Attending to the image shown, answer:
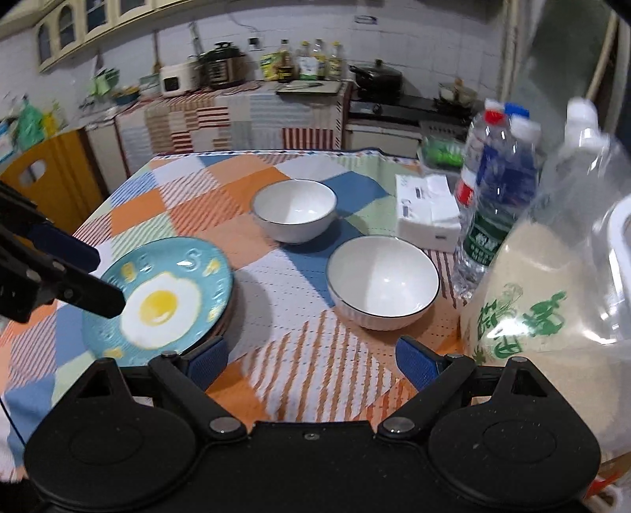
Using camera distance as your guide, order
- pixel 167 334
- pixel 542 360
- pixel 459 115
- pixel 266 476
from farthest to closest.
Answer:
pixel 459 115, pixel 167 334, pixel 542 360, pixel 266 476

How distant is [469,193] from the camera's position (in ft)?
1.222

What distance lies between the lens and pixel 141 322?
301mm

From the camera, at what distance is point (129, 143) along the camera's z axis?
1420 millimetres

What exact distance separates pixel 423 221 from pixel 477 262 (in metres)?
0.107

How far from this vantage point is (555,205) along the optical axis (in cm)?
16.4

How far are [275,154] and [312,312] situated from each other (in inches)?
18.32

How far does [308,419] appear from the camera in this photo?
0.820ft

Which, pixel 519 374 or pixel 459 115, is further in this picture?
pixel 459 115

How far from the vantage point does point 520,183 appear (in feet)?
0.745

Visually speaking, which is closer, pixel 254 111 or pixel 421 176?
pixel 421 176

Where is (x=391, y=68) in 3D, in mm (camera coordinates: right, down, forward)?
(428, -1088, 1252)

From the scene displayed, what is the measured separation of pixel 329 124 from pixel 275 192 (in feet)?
3.263

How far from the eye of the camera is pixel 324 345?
306 mm

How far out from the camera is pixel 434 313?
32.7 cm

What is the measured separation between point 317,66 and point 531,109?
44.27 inches

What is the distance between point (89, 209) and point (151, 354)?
0.672 m

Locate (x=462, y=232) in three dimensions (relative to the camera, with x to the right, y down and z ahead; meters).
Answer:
(0.203, -0.056, 0.360)

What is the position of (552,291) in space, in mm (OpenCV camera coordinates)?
(170, 12, 157)

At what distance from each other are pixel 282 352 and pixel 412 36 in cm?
171.8

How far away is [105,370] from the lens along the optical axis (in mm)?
70

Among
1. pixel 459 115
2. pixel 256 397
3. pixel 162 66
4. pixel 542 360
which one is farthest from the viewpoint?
pixel 162 66

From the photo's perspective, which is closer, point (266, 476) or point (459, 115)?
point (266, 476)
